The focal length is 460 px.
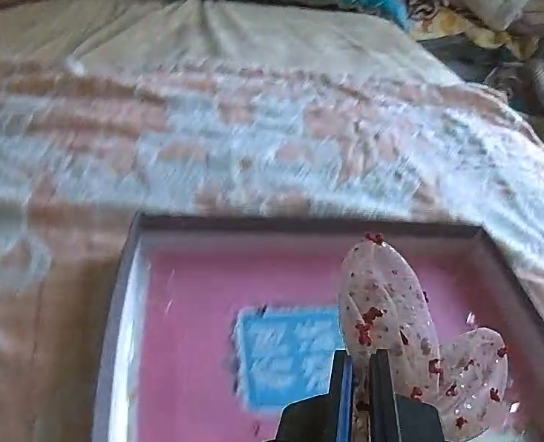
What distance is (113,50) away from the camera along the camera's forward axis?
69.6 cm

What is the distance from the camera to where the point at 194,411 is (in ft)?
0.849

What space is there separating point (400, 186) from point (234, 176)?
17.9 cm

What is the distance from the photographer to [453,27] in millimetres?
1494

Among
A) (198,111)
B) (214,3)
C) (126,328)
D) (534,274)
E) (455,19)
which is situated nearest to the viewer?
(126,328)

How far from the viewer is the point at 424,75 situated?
0.806m

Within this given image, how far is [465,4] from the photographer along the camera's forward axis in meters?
1.472

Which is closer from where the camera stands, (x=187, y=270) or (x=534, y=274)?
(x=187, y=270)

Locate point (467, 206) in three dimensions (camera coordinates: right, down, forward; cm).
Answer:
(21.4, -1.9, 47.2)

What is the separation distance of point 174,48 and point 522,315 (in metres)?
0.677

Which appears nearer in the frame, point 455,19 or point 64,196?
point 64,196

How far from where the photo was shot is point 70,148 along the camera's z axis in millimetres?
455

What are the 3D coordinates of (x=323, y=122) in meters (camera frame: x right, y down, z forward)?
(0.063, -0.127, 0.579)

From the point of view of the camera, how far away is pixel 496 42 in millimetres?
1531

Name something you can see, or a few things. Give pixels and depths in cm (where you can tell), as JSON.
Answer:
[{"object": "pink box", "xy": [182, 347], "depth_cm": 29.6}, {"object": "speckled pouch", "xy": [381, 289]}]

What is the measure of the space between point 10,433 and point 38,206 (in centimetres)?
21.3

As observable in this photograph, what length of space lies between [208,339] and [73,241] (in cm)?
15.0

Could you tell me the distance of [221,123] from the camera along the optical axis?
539mm
